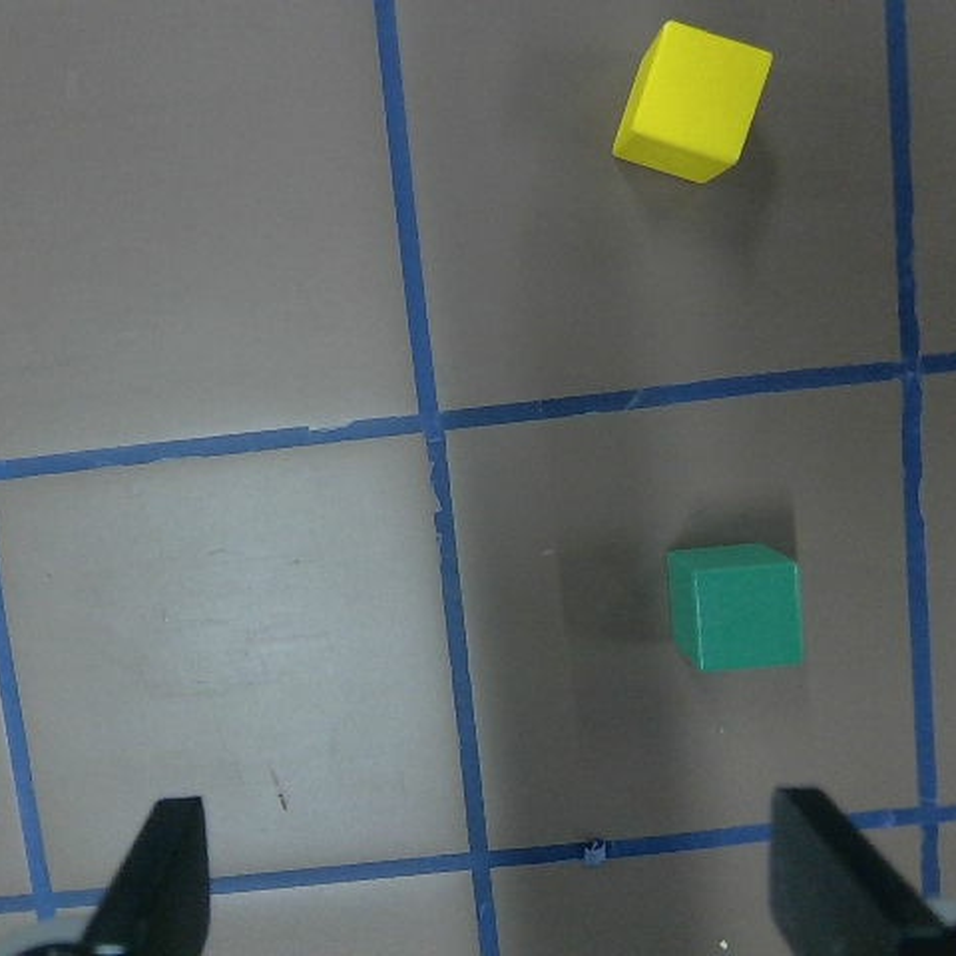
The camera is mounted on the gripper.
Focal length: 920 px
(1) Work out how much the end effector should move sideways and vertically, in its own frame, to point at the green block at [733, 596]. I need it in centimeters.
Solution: right by 13.4, down by 2.5
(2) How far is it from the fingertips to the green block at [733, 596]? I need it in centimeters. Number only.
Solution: 29.6
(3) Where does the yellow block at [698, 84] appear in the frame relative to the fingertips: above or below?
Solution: above
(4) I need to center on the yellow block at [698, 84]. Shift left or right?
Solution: right
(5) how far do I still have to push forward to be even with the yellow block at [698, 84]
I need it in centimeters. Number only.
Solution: 26.4
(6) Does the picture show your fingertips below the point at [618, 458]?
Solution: yes
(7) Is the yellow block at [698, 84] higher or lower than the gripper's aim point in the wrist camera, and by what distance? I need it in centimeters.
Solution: up by 20.1
